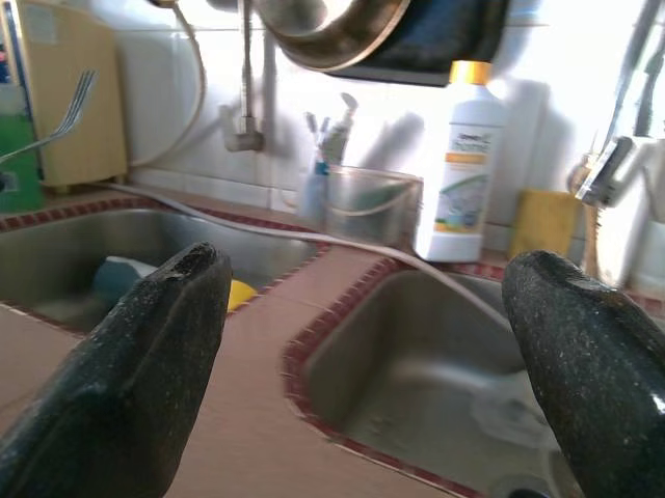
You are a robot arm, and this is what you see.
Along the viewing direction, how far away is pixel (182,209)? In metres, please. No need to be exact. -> Estimated at 0.68m.
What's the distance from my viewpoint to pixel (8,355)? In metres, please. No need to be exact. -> The depth is 0.28m.
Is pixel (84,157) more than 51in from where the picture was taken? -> no
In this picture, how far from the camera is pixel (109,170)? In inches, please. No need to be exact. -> It's 30in away.
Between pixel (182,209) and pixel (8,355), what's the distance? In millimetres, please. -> Close to 415mm.
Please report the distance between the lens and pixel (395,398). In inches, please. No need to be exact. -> Approximately 20in.
